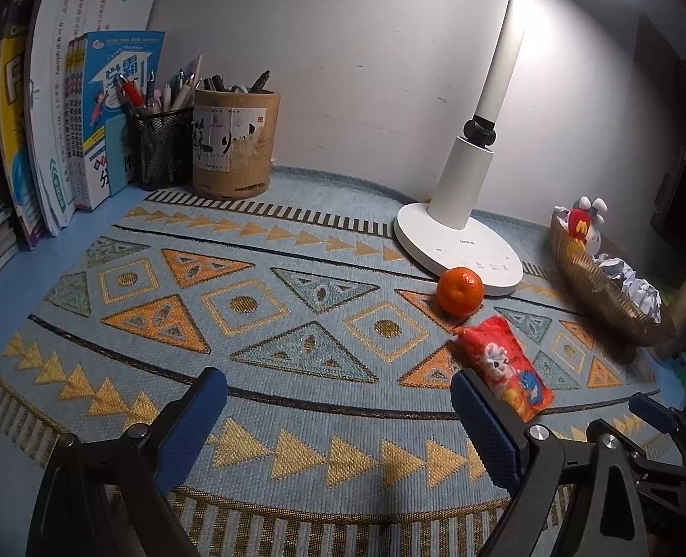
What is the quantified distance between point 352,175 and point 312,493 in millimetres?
356

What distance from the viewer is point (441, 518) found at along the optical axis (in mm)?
103

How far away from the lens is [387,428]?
142 mm

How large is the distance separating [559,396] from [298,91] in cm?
42.1

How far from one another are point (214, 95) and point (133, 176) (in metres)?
0.182

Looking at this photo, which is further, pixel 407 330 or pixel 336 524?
pixel 407 330

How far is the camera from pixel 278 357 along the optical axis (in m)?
0.164

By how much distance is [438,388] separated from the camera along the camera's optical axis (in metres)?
0.168

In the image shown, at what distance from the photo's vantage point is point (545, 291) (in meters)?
0.298

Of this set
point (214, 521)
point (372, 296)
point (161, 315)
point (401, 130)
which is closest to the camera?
point (214, 521)

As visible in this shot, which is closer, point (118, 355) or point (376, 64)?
point (118, 355)

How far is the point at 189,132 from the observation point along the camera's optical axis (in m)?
0.285

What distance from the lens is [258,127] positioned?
26.1cm

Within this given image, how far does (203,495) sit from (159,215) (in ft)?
0.866

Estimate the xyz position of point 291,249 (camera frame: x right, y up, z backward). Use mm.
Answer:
(-45, 25, -249)

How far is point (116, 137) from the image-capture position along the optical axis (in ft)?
0.784

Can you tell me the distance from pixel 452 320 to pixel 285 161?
0.945ft

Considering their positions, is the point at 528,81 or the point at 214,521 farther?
the point at 528,81

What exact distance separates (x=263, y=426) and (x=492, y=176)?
403mm

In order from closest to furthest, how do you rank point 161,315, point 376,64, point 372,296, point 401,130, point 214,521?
point 214,521
point 161,315
point 372,296
point 376,64
point 401,130

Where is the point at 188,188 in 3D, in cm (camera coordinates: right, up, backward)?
(-18.8, 11.2, -30.7)

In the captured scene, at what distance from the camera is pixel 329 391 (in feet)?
0.504

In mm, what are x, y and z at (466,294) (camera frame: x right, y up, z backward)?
(93, -11, -206)
